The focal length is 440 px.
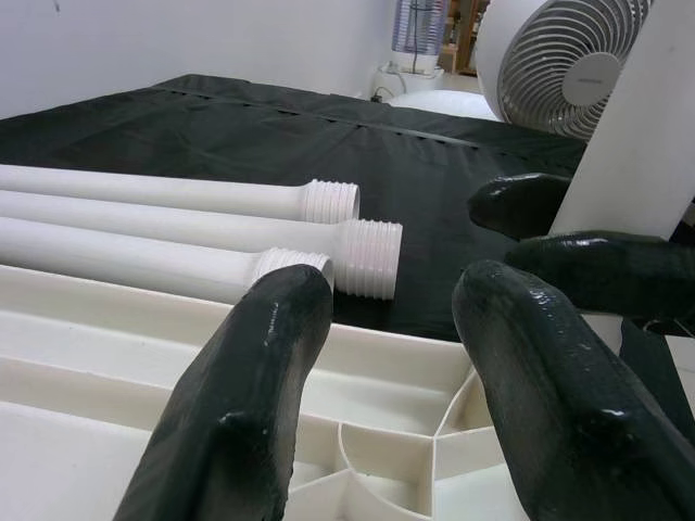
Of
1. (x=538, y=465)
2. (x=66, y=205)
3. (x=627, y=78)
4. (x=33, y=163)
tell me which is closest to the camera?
(x=538, y=465)

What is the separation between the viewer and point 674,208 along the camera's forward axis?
0.132 metres

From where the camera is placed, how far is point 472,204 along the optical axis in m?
0.175

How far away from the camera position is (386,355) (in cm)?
20.1

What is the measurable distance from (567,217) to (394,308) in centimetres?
10.7

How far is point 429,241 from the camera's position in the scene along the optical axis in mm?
297

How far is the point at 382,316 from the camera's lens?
23.4 centimetres

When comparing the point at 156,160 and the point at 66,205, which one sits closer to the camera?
the point at 66,205

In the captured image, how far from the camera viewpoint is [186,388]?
0.063 meters

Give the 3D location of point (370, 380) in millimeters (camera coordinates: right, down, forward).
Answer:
(8, 55, 204)

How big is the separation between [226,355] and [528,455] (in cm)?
4.9

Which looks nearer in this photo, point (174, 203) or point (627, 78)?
point (627, 78)

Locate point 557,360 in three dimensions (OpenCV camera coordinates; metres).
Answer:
(0.029, 0.014, 0.062)

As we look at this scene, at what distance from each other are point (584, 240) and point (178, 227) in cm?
23.5

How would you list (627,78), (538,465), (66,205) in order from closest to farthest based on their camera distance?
(538,465), (627,78), (66,205)

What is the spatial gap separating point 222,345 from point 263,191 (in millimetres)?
249

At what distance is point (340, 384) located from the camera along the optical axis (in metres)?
0.201

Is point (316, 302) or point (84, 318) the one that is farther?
point (84, 318)

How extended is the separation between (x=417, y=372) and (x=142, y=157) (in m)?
0.358

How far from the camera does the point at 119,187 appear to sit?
1.026ft

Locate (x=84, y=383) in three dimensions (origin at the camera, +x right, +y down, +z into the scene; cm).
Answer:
(-10.7, 4.8, 17.4)

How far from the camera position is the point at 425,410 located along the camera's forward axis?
0.189 meters

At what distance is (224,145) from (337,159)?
4.78 inches
